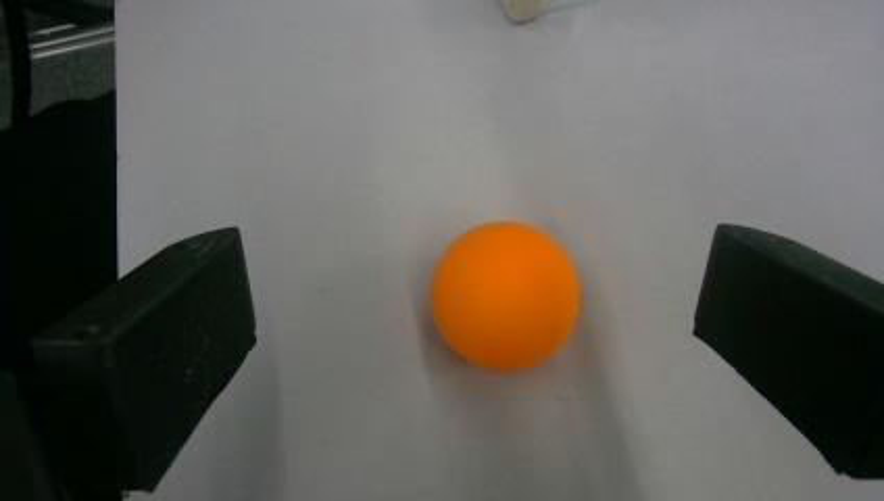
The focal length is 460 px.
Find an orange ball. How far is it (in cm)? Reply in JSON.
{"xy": [505, 295], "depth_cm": 11.2}
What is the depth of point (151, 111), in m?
0.18
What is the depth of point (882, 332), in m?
0.06
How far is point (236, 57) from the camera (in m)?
0.18
